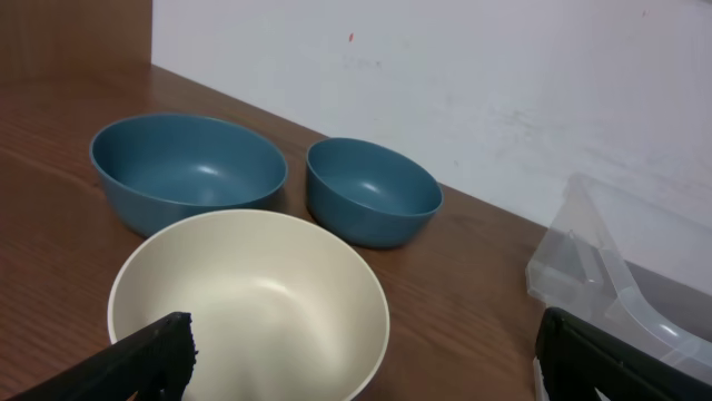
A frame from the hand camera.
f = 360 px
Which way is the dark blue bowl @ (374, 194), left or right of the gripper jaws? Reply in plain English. With respect to the fingers, the dark blue bowl @ (374, 194) is located on the right.
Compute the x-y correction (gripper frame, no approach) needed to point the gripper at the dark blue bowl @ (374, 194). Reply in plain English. The alignment correction needed for the dark blue bowl @ (374, 194) in the tool frame is 2.1 centimeters to the right and 13.6 centimeters down.
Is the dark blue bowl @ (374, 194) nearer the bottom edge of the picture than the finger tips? No.
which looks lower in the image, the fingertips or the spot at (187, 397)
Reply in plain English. In the image, the spot at (187, 397) appears lower than the fingertips.
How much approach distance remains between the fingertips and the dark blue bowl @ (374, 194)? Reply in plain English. Along where the gripper points, the separation between its tips and the dark blue bowl @ (374, 194) is 37.6 centimeters.
